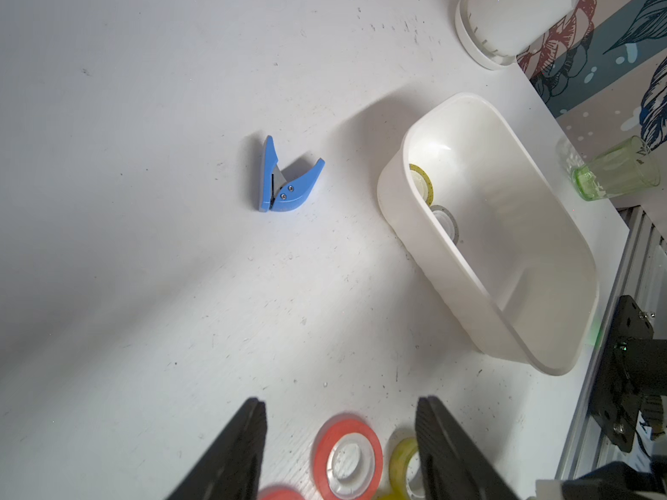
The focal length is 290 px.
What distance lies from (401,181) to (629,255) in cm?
50.3

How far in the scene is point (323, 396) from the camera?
0.745 feet

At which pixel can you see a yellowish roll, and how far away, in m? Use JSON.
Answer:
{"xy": [405, 465], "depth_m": 0.222}

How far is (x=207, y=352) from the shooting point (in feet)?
0.670

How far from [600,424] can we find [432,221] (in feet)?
1.125

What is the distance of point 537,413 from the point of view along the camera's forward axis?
0.309 metres

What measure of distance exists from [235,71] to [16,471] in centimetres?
29.1

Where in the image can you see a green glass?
(612, 172)

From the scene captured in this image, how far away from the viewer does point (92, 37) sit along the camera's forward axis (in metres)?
0.222

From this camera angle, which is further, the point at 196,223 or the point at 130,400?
the point at 196,223

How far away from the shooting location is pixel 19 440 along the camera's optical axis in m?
0.162

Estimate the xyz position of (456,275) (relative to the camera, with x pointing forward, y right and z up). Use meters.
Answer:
(0.241, 0.104, -0.020)

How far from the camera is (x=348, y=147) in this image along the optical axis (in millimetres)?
292

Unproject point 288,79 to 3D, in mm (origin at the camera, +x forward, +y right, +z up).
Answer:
(283, -44, 157)

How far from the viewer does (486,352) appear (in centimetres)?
28.4

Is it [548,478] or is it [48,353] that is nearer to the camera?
[48,353]

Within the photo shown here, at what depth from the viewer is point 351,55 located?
324mm

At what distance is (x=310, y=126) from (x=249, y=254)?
0.133m

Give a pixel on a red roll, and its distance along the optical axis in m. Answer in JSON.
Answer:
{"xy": [349, 459], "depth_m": 0.222}

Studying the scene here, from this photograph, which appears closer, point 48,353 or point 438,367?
point 48,353
